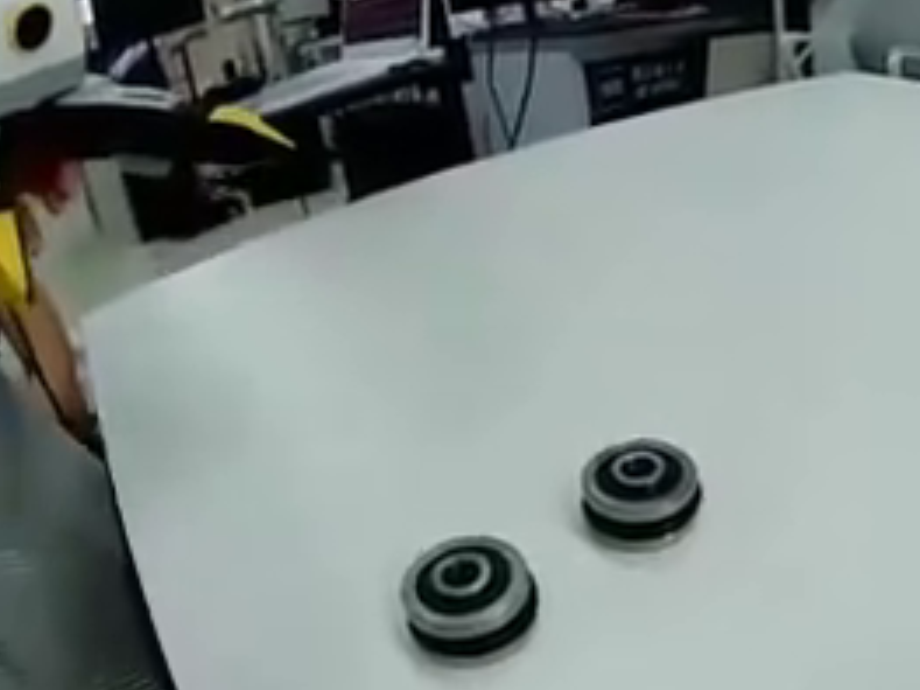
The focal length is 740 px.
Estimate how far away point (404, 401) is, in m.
0.366
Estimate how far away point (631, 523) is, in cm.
24.8
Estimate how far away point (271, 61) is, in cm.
425.3
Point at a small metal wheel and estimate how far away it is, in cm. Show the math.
Position in the image: (466, 590)
Opposite edges: (404, 597), (536, 597)
Span in the image = 536 - 404 = 132 px
True span ≈ 4.3 cm
Depth = focal length × true span / span in the image = 740 × 4.3 / 132 = 24.1 cm
